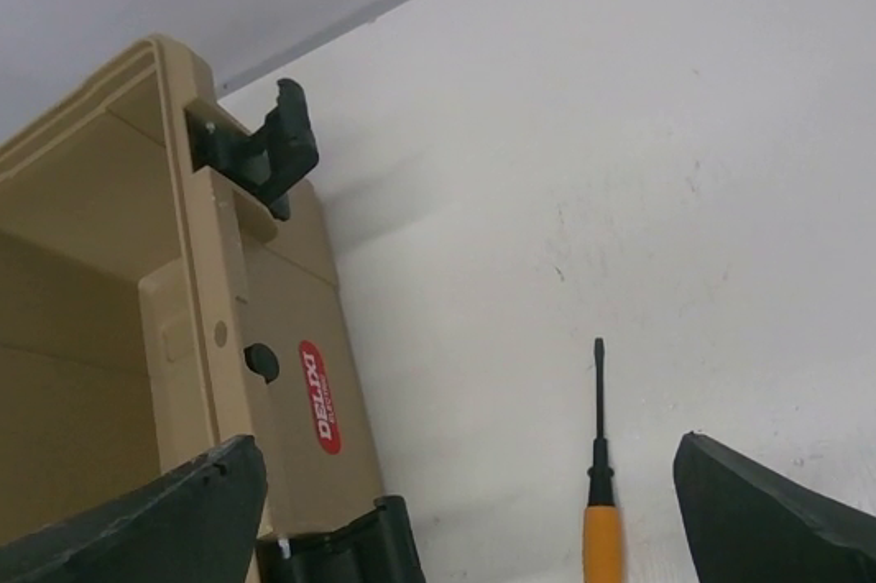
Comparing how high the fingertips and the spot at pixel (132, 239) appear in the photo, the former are lower.
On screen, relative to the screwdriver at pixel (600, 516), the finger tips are higher.
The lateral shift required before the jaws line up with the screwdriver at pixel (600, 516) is 7 centimeters right.
